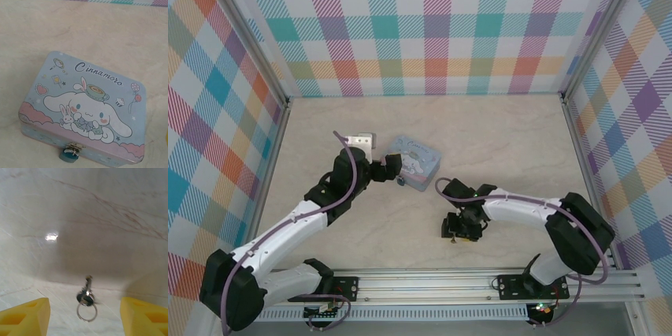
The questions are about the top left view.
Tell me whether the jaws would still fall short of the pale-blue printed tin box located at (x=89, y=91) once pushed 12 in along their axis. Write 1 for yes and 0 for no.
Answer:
0
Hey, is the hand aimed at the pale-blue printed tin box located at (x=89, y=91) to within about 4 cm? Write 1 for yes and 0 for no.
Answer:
0
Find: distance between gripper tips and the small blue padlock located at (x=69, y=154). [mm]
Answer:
182 mm in a straight line.
